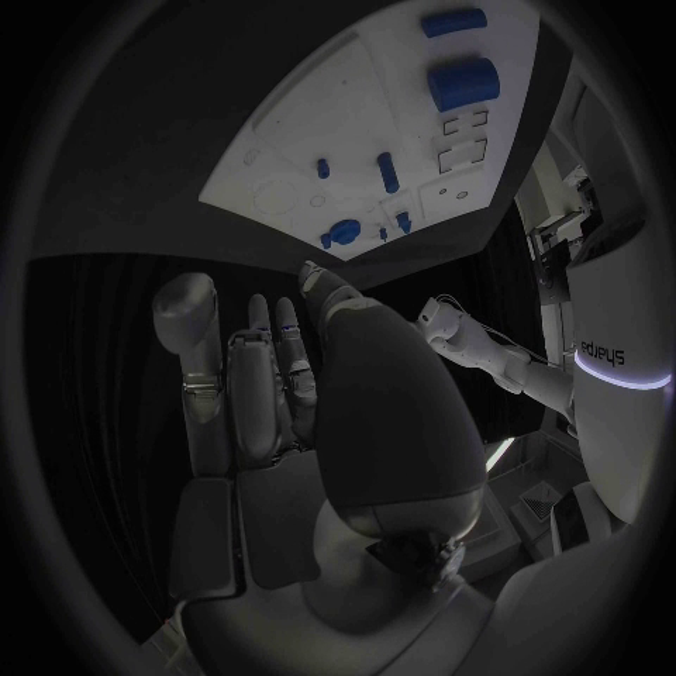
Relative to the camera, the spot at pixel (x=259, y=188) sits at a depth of 20 centimeters.
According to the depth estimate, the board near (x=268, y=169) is 17 centimeters from the camera.
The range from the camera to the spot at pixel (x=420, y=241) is 47 centimeters.
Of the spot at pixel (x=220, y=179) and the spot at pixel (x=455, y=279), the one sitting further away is the spot at pixel (x=455, y=279).
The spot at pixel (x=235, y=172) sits 16 centimeters from the camera.
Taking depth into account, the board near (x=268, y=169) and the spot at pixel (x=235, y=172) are 4 centimeters apart.
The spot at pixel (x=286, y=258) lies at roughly 41 centimeters from the camera.
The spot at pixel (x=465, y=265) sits 114 centimeters from the camera.
